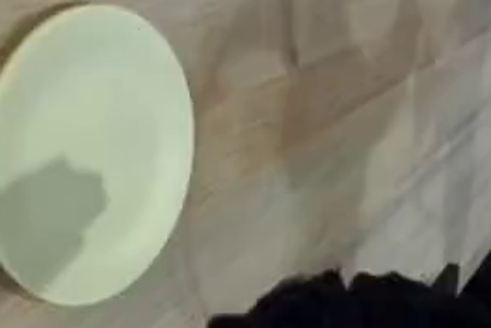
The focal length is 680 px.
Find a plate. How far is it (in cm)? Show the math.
Pixel: (82, 159)
Opposite edges: (83, 6), (83, 304)
Span in the image = 304 - 6 = 298 px
Actual span ≈ 11.4 cm
Depth = focal length * actual span / span in the image = 680 * 11.4 / 298 = 26.0 cm
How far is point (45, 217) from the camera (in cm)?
25.3
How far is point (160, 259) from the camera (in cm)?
32.1
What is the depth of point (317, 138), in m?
0.426
